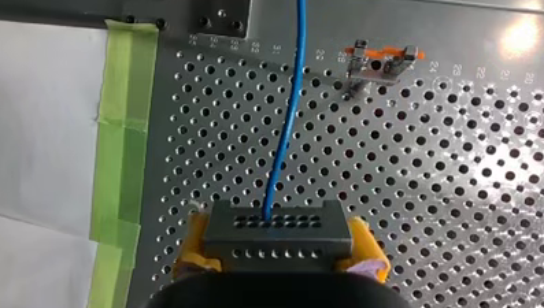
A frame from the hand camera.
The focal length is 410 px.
Estimate how far point <92, 290> lies from point <447, 129> in the physical scene. I need it in cm. Answer in a sentence. -> Measured in 3D, the distance from point <447, 129> to point <92, 290> is 38.0cm.
Along the viewing direction, how far away is point <92, 290>? I need it in cm. Answer in a sentence. -> Judging by eye, point <92, 290> is 42.0cm from the camera.
How far away from the viewer does point <447, 129> sit? I need it in cm. Answer in a sentence. -> Point <447, 129> lies at roughly 36.9cm from the camera.
Which sits closer to the camera, point <11, 204> or point <450, 163>, in this frame? Answer in a sentence. -> Between point <11, 204> and point <450, 163>, the one more in the foreground is point <450, 163>.
What's the range from the camera to point <117, 44>? I need it in cm. Answer in a sentence. -> Point <117, 44> appears at a camera distance of 40.2cm.
What is the depth value of point <443, 169>? I need it in cm. Answer in a sentence. -> Point <443, 169> has a depth from the camera of 37.2cm.
how far away is point <203, 130> from the camera in this shot
I need it in cm. Answer in a sentence. -> The depth of point <203, 130> is 39.9cm.
